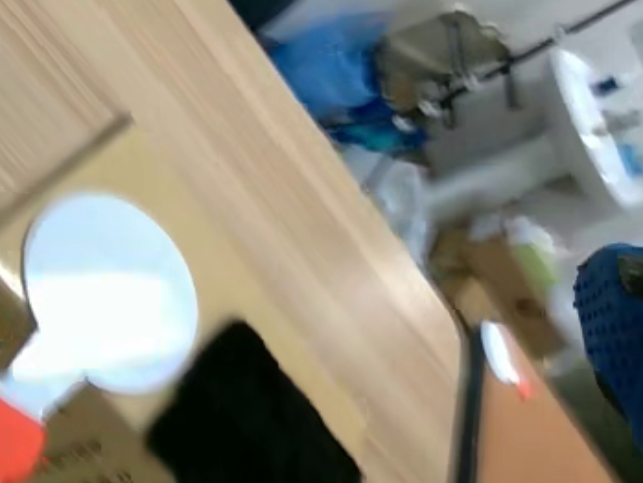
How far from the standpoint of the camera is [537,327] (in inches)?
86.63

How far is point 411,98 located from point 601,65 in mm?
651

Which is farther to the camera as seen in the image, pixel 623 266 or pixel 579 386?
pixel 579 386

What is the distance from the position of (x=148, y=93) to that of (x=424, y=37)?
6.007 ft

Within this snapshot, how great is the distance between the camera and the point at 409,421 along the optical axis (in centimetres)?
58.2

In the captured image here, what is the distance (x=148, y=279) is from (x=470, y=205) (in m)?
2.190

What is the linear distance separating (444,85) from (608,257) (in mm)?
2487

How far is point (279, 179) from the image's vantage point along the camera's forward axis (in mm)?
559

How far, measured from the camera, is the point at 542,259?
6.930ft

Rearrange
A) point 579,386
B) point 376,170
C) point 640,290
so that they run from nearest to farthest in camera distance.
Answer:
point 640,290, point 579,386, point 376,170

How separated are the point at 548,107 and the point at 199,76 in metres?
1.822

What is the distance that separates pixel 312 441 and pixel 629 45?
2.373 metres

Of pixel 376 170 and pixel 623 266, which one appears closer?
pixel 623 266

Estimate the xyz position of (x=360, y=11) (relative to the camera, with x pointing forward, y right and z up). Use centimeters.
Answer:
(199.5, 10.8, 63.6)

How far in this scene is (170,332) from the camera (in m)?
0.257

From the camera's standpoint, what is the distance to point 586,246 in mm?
2255

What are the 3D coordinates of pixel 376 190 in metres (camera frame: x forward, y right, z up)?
(2.006, 0.155, 0.141)

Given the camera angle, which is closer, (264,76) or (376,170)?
(264,76)

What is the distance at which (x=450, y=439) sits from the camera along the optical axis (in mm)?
629

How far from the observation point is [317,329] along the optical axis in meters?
0.526

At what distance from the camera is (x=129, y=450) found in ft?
0.773

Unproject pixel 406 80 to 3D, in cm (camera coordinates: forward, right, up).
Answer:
(234.2, 27.7, 52.5)

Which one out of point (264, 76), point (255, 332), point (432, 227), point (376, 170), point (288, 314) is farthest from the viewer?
point (432, 227)
